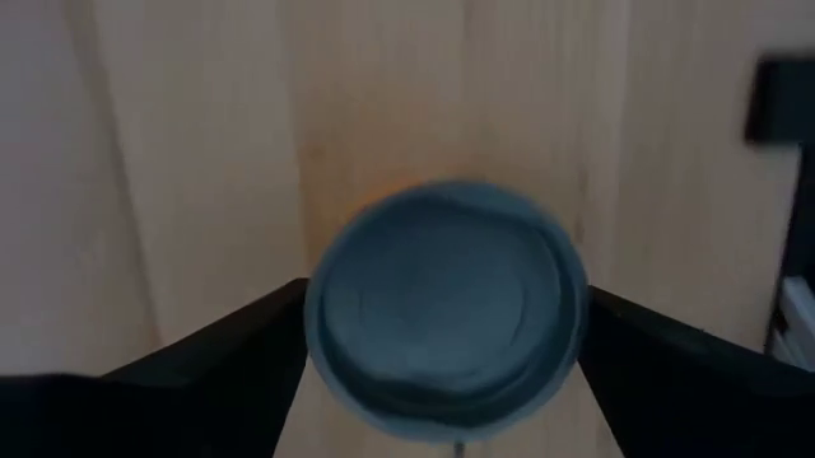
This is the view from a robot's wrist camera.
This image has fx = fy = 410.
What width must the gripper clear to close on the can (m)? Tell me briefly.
Probably around 0.060m.
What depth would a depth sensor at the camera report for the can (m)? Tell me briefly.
Close to 0.095m.
